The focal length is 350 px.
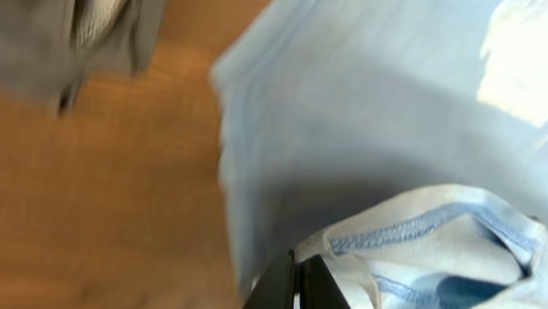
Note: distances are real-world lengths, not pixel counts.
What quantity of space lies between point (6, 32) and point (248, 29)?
127 millimetres

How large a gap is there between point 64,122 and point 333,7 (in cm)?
18.3

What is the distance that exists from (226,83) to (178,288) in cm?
14.0

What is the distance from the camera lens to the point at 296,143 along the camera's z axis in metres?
0.222

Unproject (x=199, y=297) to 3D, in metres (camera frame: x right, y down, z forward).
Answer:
(-0.050, 0.096, 0.240)

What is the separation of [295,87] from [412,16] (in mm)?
86

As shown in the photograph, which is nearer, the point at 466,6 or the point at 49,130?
the point at 466,6

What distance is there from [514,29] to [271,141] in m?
0.172

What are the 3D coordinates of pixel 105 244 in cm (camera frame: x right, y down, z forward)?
(-11.0, 5.9, 23.7)

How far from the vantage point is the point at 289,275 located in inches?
3.10

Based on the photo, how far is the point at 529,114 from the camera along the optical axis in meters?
0.214

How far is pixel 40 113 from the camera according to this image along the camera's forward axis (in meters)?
0.226

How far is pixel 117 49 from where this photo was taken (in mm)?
199

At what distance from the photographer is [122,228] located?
23.5 centimetres

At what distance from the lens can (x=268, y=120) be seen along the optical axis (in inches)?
8.70

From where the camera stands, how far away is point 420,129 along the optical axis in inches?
8.58

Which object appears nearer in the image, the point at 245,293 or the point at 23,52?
the point at 23,52

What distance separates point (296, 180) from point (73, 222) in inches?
5.79

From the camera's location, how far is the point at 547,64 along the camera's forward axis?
0.209 m

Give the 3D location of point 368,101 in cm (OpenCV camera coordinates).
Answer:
(6.1, -3.4, 21.7)
